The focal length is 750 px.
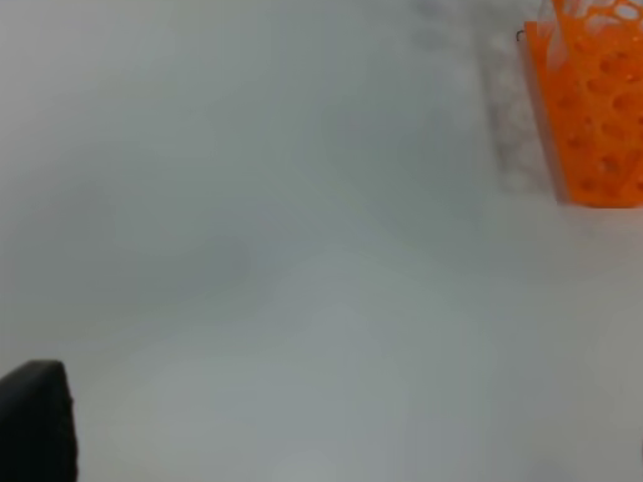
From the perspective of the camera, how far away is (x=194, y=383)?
392mm

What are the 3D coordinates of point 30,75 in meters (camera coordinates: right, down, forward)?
(-0.198, -0.113, 0.525)

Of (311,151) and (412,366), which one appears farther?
(311,151)

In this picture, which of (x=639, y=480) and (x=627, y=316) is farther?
(x=627, y=316)

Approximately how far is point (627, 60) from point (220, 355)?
0.324m

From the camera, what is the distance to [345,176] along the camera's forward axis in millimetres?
487

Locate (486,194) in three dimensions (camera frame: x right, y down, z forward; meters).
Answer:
(0.106, -0.030, 0.485)

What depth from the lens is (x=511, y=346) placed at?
41.7cm

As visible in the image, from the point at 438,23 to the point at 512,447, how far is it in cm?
34.6

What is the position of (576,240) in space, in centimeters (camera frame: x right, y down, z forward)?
(15.8, 0.0, 46.6)

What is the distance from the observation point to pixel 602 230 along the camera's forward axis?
47.2 cm

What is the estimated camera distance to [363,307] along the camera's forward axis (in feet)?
1.399

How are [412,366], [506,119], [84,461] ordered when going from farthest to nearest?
[506,119]
[412,366]
[84,461]

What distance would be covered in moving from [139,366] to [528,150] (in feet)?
0.953

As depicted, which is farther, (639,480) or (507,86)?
(507,86)

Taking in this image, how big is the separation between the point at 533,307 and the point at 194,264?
0.645ft

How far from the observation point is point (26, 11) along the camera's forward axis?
22.35 inches

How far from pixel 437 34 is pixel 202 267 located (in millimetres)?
277

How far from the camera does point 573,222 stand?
0.474 m

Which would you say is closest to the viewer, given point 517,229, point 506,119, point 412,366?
point 412,366

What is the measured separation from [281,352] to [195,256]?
0.080 m

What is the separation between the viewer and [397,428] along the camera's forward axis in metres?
0.384

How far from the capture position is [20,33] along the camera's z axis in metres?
0.552
